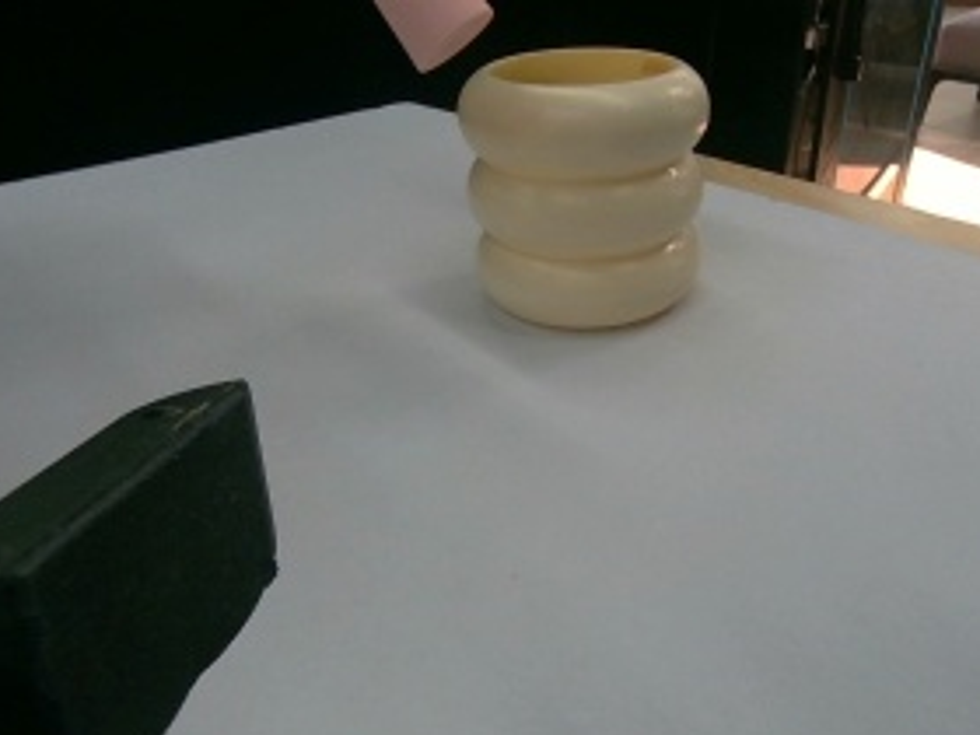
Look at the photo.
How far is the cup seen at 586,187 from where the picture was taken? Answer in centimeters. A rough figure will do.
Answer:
29cm
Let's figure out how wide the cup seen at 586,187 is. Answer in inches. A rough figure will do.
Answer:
4in
